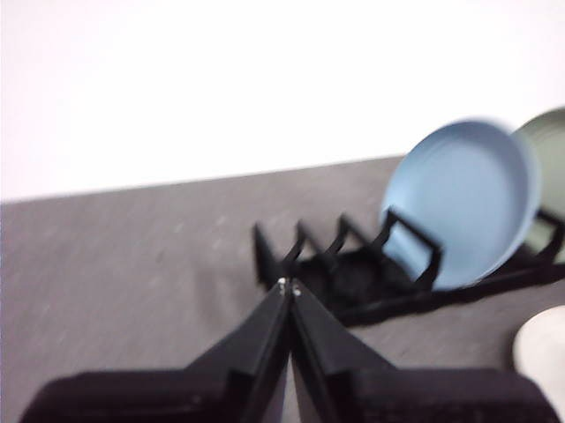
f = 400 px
Comparing how far the rack seen at <353, 273> and the spot at <325, 174> are from the camera, the farther is the spot at <325, 174>.
Along the camera's viewing axis, the spot at <425, 115> is nine hundred fourteen millimetres out.
The distance of the spot at <322, 189> from the rack seen at <353, 273> is about three hundred eleven millimetres.
The photo places the spot at <464, 230> at a depth of four hundred forty-two millimetres.
The camera is separated from the spot at <322, 189> by seven hundred forty-nine millimetres.
Measured from the camera, the spot at <274, 278> is three hundred seventy-four millimetres away.
The spot at <210, 102> appears at a camera distance of seven hundred sixty millimetres.
